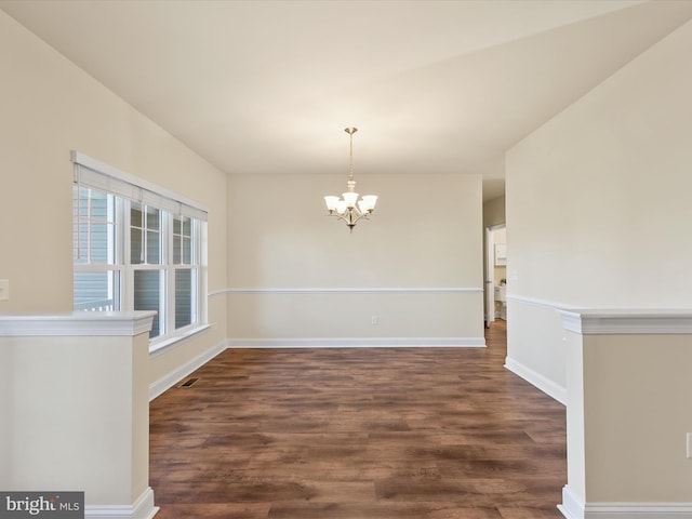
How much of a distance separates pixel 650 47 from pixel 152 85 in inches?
136

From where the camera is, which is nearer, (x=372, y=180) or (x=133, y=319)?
(x=133, y=319)

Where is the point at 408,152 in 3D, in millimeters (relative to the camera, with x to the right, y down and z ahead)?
(766, -1312, 4504)

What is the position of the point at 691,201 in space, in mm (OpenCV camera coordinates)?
(2020, -338, 2139)

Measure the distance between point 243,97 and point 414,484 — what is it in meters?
3.01

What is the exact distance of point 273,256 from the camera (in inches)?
222

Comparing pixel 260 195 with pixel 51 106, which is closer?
pixel 51 106

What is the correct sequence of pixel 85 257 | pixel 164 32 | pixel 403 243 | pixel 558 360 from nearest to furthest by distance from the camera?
1. pixel 164 32
2. pixel 85 257
3. pixel 558 360
4. pixel 403 243

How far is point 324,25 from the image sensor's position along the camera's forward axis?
206 cm

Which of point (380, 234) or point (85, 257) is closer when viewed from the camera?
point (85, 257)

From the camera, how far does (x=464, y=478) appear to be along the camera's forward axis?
2.17m

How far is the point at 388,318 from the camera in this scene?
561cm

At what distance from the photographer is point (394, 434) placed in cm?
273

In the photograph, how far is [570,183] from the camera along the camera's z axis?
3.27 meters

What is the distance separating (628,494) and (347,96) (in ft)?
9.94

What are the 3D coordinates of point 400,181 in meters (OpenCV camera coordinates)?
(0.84, -1.21, 5.63)

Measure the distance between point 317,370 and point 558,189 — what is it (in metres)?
3.22

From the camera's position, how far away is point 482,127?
3.68m

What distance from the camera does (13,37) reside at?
6.75 ft

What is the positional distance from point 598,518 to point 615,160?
2337 mm

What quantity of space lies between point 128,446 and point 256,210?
13.8ft

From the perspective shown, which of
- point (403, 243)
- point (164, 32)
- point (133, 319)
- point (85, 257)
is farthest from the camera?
point (403, 243)

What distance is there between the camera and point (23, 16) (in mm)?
2016
